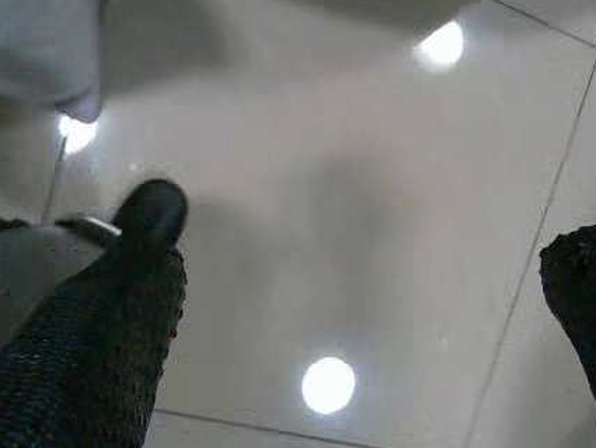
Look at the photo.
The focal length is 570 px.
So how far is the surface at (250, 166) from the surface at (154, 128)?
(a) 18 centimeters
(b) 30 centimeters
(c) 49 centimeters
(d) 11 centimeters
d

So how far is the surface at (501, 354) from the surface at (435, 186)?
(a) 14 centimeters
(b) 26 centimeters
b

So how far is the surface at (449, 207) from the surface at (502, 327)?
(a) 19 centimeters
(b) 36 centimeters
a

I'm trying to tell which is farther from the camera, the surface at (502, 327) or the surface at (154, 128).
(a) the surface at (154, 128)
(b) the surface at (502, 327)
b

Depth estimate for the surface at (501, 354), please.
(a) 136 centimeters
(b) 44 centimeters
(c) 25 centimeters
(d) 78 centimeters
d

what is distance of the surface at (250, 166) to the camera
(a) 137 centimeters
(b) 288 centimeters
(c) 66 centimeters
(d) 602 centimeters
c

